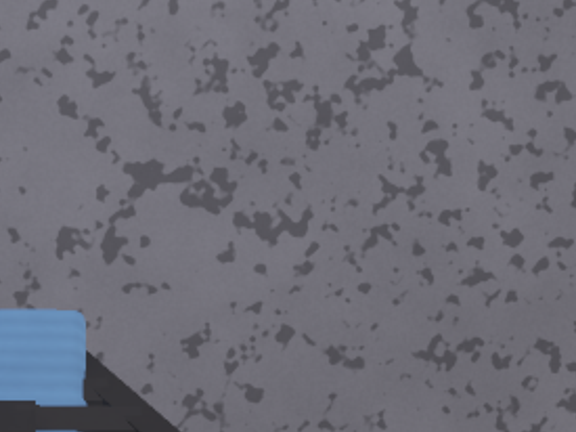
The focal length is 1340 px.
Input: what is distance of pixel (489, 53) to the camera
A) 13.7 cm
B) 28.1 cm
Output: B
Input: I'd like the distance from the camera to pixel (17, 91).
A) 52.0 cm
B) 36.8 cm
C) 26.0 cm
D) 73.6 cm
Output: C
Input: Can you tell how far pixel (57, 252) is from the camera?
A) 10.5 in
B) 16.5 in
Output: A
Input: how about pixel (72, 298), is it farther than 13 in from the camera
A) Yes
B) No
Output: B
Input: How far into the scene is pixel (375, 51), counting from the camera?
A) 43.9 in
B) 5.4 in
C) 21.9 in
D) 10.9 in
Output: D
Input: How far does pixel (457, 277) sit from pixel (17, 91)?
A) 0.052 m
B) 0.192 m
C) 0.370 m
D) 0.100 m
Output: D
